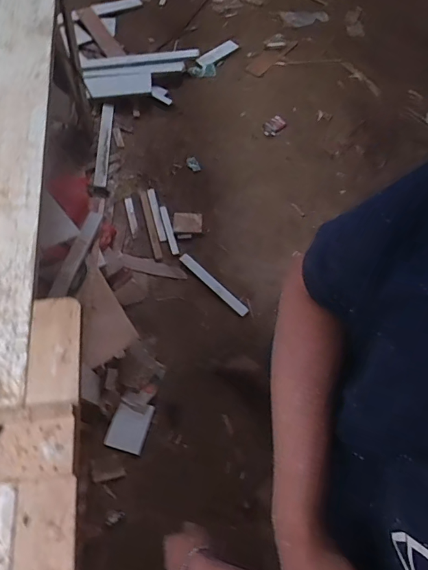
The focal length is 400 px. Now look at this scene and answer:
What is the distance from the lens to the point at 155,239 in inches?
69.46

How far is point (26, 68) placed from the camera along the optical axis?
1.004 meters

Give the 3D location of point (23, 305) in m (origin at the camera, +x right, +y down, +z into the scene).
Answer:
(-0.348, 0.037, 0.732)

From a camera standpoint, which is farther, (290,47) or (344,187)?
(290,47)

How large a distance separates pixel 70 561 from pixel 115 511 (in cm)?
83.9

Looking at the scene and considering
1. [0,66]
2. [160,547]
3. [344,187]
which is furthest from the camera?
[344,187]

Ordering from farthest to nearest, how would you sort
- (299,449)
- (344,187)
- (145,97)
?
(145,97), (344,187), (299,449)

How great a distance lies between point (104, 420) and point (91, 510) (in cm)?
27.5

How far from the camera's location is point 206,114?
7.027 ft

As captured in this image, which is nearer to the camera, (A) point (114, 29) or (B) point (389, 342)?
(B) point (389, 342)

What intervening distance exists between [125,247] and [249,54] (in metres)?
1.426

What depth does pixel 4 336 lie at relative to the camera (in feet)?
2.326

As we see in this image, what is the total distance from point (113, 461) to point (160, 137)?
1.486 meters

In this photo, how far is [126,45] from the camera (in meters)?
2.367

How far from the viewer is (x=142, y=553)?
1.289m

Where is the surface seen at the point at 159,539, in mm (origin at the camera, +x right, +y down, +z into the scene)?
(-179, 834, 1317)

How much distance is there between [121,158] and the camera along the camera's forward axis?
6.278 ft

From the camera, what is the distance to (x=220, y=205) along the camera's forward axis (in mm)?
1904

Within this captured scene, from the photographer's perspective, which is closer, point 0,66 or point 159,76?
point 0,66

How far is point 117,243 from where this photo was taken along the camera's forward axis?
1729mm

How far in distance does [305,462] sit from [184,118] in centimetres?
202.8

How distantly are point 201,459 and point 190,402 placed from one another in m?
0.199

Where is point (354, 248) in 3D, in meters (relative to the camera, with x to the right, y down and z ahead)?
(0.115, -0.030, 0.330)
